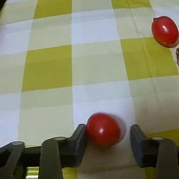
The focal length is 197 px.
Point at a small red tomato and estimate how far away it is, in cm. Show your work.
Position in the image: (104, 130)
Edge pixels: (98, 112), (108, 146)
Span in pixels = sqrt((108 - 98)^2 + (146 - 112)^2) = 35 px
True span ≈ 2.8 cm
Depth = focal length * true span / span in pixels = 197 * 2.8 / 35 = 15.8 cm
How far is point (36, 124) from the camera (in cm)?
17.6
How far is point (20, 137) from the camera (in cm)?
16.9
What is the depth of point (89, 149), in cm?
16.4
